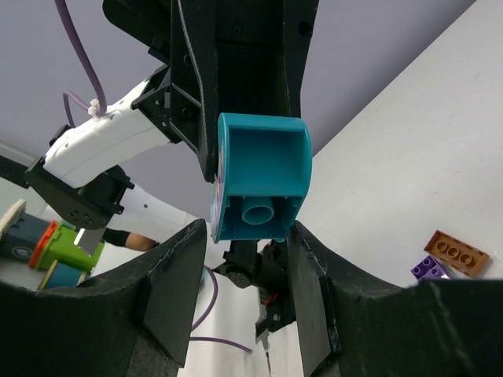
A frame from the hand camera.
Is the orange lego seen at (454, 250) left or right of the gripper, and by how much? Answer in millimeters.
right 235 mm
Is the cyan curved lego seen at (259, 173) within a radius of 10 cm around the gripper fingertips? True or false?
true
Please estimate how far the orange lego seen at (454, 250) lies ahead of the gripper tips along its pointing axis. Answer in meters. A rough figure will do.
about 0.09 m
